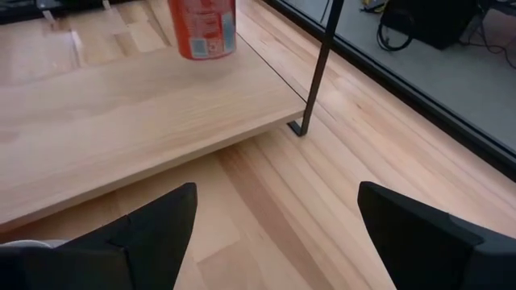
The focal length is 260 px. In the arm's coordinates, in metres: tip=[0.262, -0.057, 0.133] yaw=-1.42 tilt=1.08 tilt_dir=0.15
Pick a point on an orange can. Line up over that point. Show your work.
Orange can: pixel (203, 17)
Going straight down, the gripper lands at: (267, 285)
Error right in the picture ≈ -0.067 m
Error up in the picture ≈ 0.231 m
Picture right, in the arm's axes = (cos(yaw), sin(yaw)) = (cos(-1.42), sin(-1.42)) = (0.150, -0.989)
Picture up, in the arm's axes = (-sin(yaw), cos(yaw)) = (0.989, 0.150)
Move = error right · picture right + error up · picture up = -0.067 · (0.150, -0.989) + 0.231 · (0.989, 0.150) = (0.218, 0.101) m
Target = tip + move = (0.262, -0.057) + (0.218, 0.101) = (0.480, 0.044) m
Length of the move = √(0.218² + 0.101²) = 0.240 m
Lined up already (within 0.02 m)? 0.240 ≥ 0.02, so no
